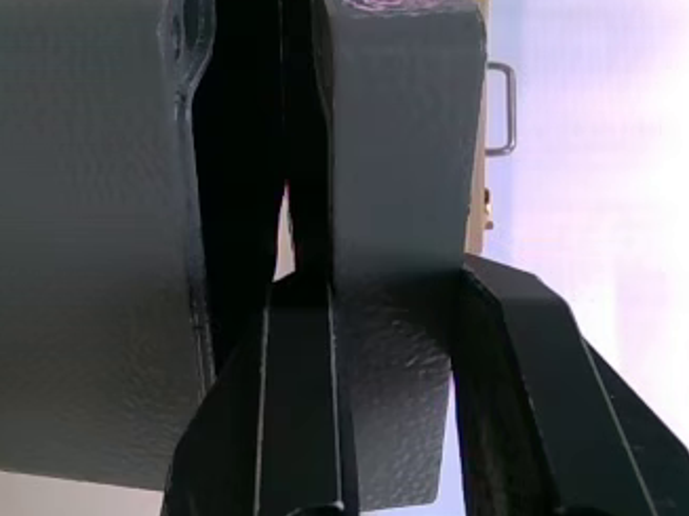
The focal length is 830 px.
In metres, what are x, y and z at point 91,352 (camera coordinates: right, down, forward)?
(-0.030, 0.011, 0.096)

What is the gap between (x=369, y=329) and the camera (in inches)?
3.78

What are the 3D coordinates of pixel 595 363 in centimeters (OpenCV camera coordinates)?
(2.2, 0.9, 7.6)

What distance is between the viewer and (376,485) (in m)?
0.11

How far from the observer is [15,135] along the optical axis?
0.08 meters

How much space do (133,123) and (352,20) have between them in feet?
0.08

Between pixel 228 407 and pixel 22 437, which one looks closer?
pixel 228 407

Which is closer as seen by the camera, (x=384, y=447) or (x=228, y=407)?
(x=228, y=407)

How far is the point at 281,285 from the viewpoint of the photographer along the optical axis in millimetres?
94

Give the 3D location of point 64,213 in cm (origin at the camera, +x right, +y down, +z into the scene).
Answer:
(-3.0, -0.5, 8.5)

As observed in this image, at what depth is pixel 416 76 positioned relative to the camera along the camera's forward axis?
8.0 cm

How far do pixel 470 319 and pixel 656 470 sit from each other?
2.6 centimetres

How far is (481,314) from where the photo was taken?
3.37 inches

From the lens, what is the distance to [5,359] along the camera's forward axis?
0.322 feet

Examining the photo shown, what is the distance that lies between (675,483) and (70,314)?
0.209ft

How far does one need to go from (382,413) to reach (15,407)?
46 mm

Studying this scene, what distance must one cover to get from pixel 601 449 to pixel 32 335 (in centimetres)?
6.4

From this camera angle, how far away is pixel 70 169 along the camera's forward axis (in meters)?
0.08

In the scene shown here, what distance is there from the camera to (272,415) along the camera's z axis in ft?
0.23
